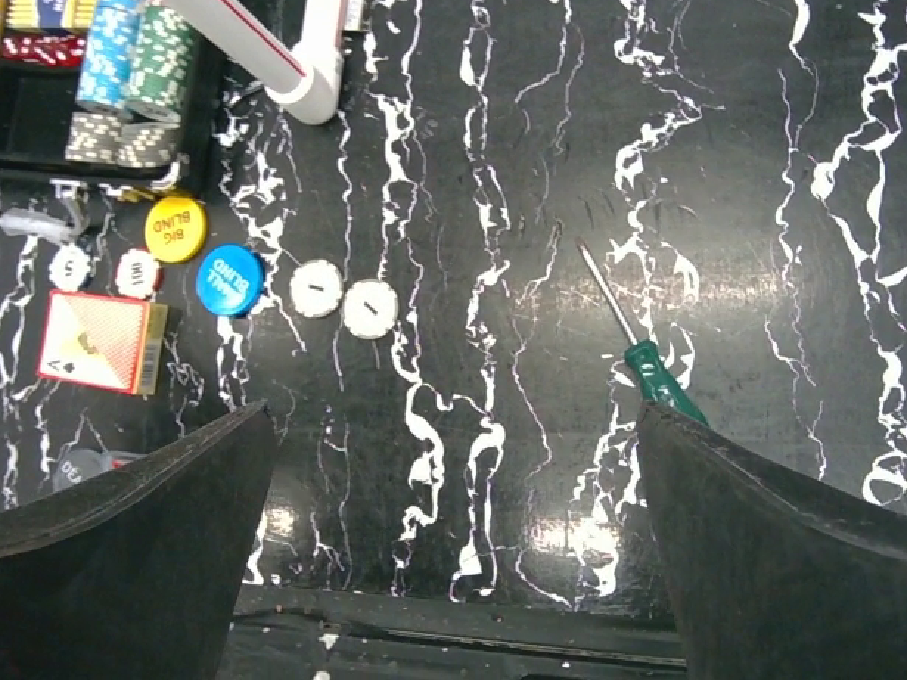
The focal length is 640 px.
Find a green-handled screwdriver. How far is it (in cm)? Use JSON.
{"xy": [657, 384], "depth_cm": 34.9}
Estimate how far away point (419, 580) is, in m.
0.397
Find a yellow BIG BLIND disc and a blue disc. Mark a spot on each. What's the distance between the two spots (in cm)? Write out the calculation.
Yellow BIG BLIND disc: pixel (176, 229), depth ≈ 46.4 cm
Blue disc: pixel (232, 270), depth ≈ 44.5 cm
Gap in the image plane ≈ 5.8 cm
Depth gap = 46.4 - 44.5 = 1.9 cm
Straight-line distance = sqrt(gap in the image plane^2 + depth gap^2) = sqrt(5.8^2 + 1.9^2) = 6.1 cm
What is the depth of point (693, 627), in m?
0.113
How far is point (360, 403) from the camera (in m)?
0.418
